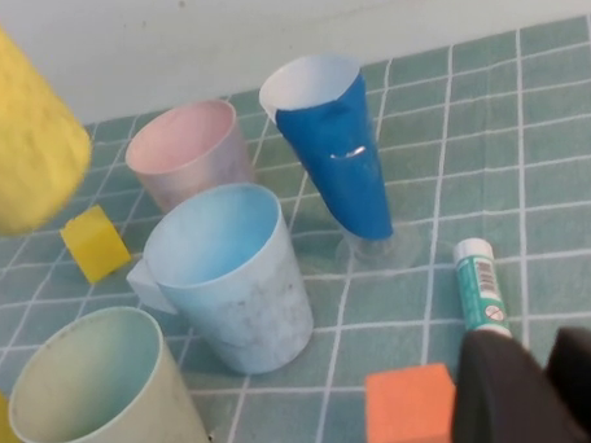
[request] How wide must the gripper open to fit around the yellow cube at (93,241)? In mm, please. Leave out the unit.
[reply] 33
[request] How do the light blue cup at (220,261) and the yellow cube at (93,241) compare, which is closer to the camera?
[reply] light blue cup
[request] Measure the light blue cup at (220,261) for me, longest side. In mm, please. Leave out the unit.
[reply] 98
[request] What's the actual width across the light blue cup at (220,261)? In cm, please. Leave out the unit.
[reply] 6.4
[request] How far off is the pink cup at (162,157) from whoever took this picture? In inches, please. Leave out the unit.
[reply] 19.8
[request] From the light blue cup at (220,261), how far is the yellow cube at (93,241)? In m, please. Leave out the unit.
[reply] 0.127
